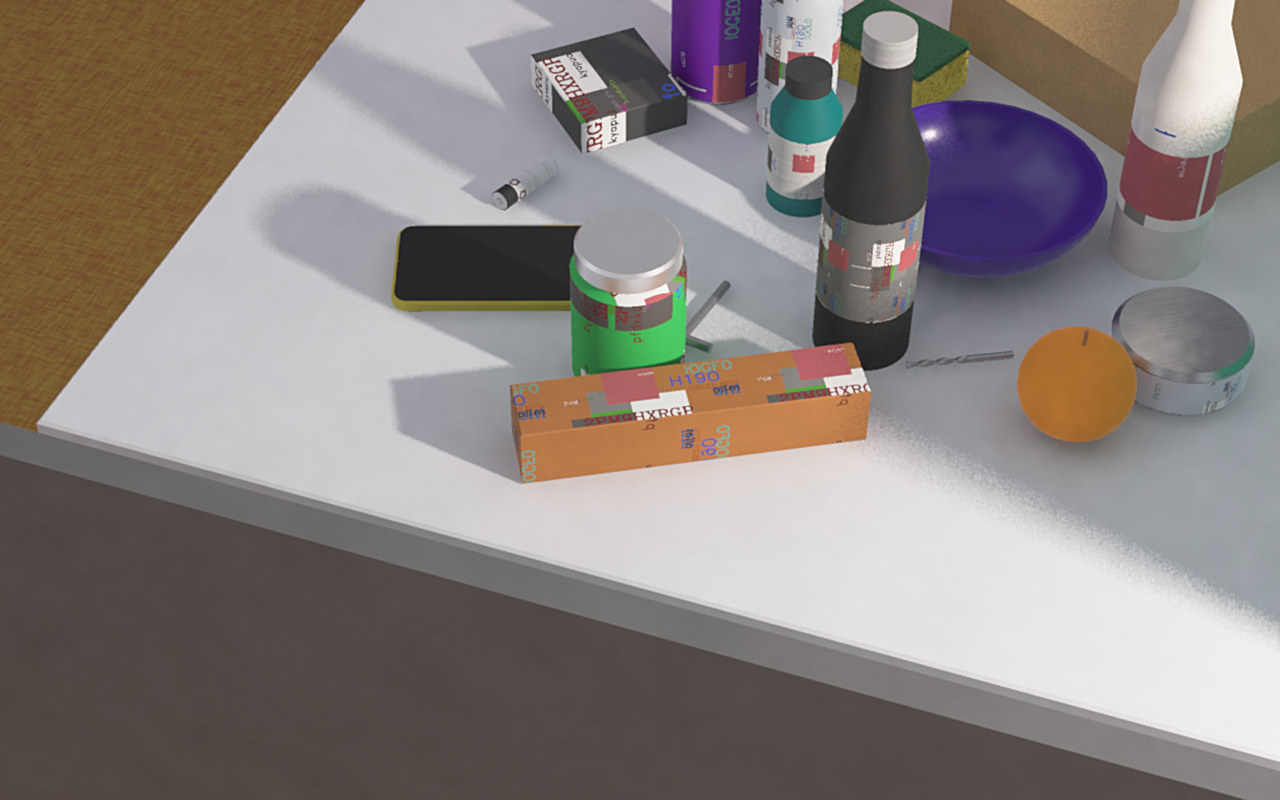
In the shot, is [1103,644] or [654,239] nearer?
[1103,644]

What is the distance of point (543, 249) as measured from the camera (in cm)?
146.4

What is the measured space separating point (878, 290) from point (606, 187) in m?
0.249

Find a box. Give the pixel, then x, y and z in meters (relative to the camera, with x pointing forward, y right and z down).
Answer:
(689, 412), at (1.312, 0.028, 0.007)

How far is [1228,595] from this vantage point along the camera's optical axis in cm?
126.7

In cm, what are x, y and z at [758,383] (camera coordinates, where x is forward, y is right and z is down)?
(133.0, 6.9, -1.0)

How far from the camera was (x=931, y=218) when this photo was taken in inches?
58.84

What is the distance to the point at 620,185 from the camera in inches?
60.00

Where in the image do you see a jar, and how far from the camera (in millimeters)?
(627,293), 1310 millimeters

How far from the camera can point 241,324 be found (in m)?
1.424

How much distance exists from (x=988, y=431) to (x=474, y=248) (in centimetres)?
34.9

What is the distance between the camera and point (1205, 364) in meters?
1.350

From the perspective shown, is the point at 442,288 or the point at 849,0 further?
the point at 849,0

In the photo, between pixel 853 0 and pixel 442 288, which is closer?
pixel 442 288

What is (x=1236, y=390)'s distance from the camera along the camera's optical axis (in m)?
1.366

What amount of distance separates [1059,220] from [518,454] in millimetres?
402

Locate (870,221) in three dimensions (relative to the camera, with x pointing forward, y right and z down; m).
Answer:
(1.314, 0.132, -0.102)

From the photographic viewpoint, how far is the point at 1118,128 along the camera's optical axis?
1540mm

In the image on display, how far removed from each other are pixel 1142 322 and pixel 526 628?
0.492m
